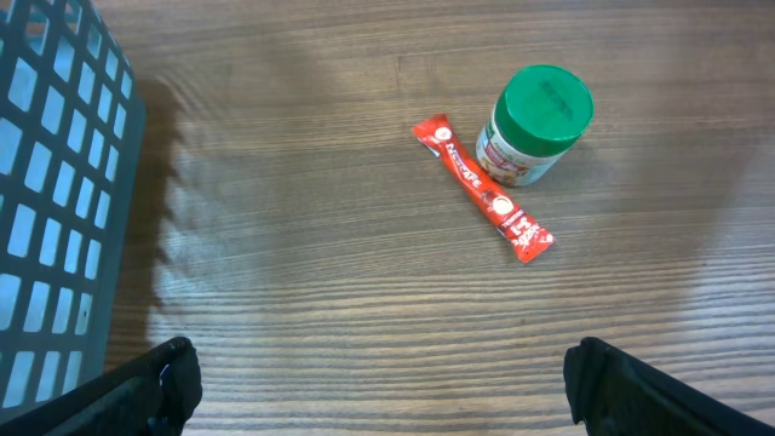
1. How much distance separates the camera from the green cap at (545, 107)?
[A] 45.2 cm
[B] 28.2 cm
B
2. How much distance separates the camera from the basket at (70, 103)?
[A] 15.5 cm
[B] 24.1 cm
[C] 6.3 cm
[D] 9.9 cm
B
3. Across and up/down, how far is the basket at (70, 103) from where the TCP is pointing?
[A] 19.7 cm left; 3.1 cm down
[B] 19.7 cm right; 3.1 cm up
[C] 19.7 cm left; 3.1 cm up
[D] 19.7 cm right; 3.1 cm down
C
